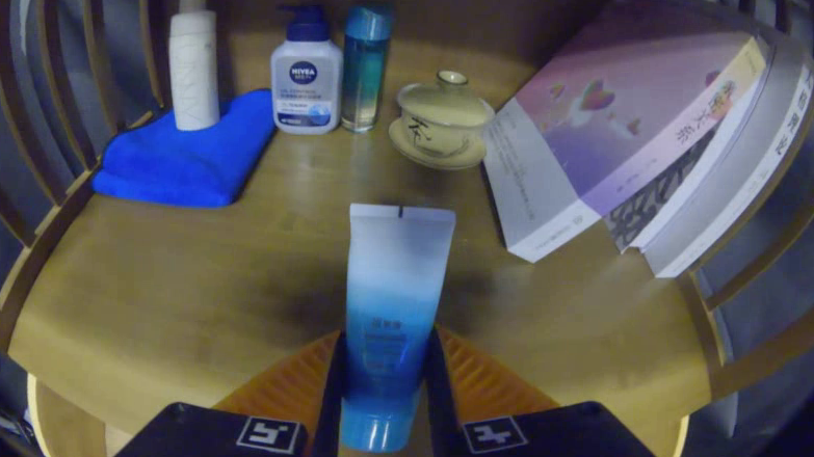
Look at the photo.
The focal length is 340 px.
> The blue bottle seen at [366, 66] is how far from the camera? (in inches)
10.5
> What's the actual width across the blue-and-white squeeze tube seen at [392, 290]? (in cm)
3.1
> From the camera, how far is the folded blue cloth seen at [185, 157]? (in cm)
22.6
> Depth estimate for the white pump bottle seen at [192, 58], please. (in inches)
8.9
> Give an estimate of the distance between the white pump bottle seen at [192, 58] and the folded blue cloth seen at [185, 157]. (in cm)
10.2
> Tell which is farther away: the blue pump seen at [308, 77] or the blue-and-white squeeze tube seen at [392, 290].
blue pump
